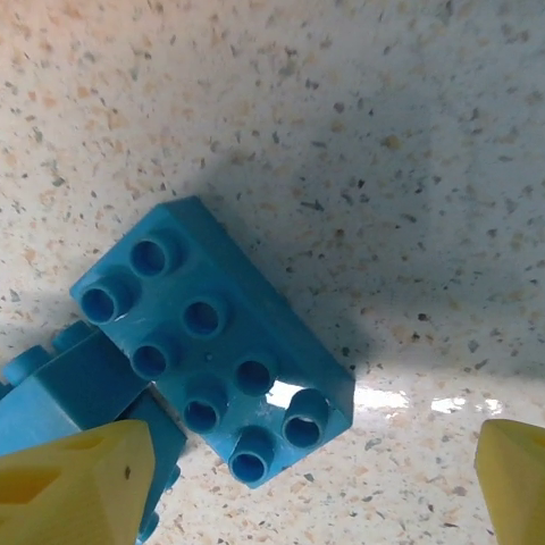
**Question:** Up or down, going by the wrist camera, to point the end effector at the blue lego at [203, 328]?
**Answer:** Up, toward the blue lego at [203, 328].

**Question:** The blue lego at [203, 328]: left or right of the hand?
**Answer:** Left for the blue lego at [203, 328].

